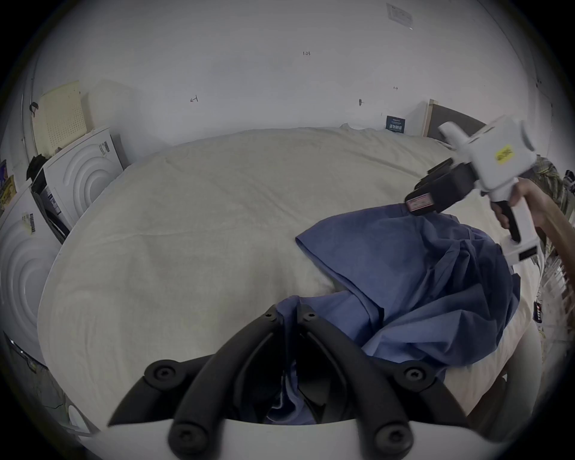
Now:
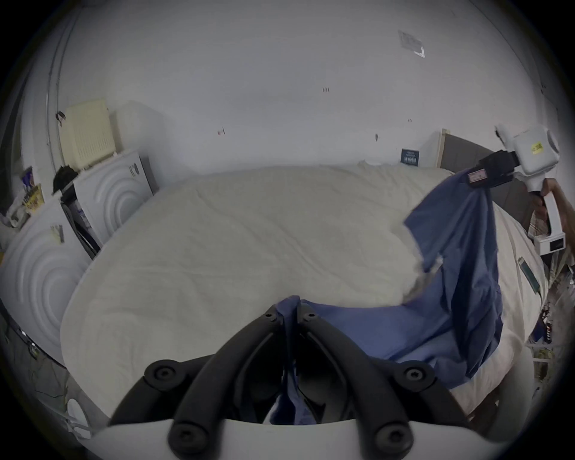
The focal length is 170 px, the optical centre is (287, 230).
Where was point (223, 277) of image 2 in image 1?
[181, 235]
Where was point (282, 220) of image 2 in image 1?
[254, 172]
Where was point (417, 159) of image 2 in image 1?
[403, 127]
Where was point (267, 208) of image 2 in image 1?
[239, 163]
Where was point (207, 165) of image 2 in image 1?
[180, 135]
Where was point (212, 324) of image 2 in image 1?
[164, 293]
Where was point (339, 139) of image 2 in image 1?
[320, 102]
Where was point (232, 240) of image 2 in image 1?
[196, 195]
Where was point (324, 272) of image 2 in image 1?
[305, 221]
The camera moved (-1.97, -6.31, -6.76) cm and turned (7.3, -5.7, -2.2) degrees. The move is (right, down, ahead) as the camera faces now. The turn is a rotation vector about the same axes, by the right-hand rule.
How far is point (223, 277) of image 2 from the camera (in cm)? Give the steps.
Match in image 1: (181, 235)
Lens distortion: too large to triangulate
Estimated depth ≈ 33.5 cm
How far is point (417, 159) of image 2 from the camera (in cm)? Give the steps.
Match in image 1: (403, 127)
Lens distortion: too large to triangulate
Estimated depth ≈ 97.1 cm
